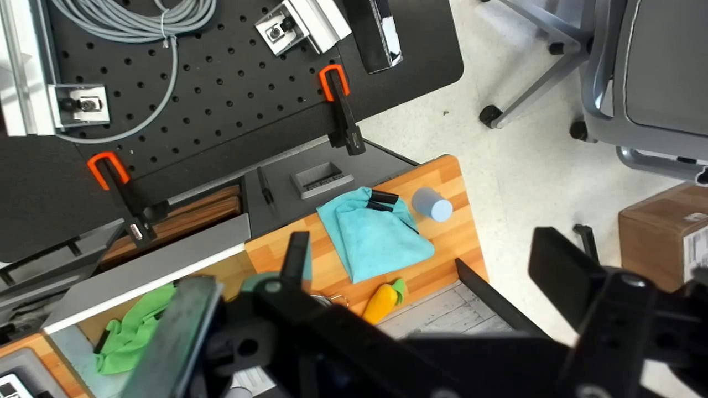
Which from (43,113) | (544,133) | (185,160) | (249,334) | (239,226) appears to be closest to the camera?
(249,334)

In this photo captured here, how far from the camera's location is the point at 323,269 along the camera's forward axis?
2.313ft

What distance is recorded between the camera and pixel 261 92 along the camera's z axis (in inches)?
22.46

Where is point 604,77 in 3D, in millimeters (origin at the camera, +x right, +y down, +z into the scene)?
(520, -259, 851)

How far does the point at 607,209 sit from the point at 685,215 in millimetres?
276

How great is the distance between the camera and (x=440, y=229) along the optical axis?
0.721m

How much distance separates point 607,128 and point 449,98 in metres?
0.653

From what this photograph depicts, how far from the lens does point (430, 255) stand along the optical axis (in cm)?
69.3

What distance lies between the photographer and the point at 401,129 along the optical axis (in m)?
1.453

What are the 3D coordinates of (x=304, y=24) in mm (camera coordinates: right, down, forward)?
(-66, -228, 525)

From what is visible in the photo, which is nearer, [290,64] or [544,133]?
[290,64]

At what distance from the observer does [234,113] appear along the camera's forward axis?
569 millimetres

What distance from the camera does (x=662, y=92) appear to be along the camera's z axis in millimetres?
755

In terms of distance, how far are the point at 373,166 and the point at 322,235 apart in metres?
0.211

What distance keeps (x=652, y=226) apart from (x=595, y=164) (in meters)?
0.344

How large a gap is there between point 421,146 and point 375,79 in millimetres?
903

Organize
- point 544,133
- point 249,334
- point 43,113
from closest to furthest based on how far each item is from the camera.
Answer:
point 249,334, point 43,113, point 544,133

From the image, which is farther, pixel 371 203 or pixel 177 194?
pixel 371 203

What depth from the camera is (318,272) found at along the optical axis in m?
0.704

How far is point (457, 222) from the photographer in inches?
28.60

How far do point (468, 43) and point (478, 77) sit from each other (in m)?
0.126

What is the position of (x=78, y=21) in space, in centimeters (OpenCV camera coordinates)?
(-32.9, -21.3, 48.3)

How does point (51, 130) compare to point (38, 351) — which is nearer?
point (51, 130)
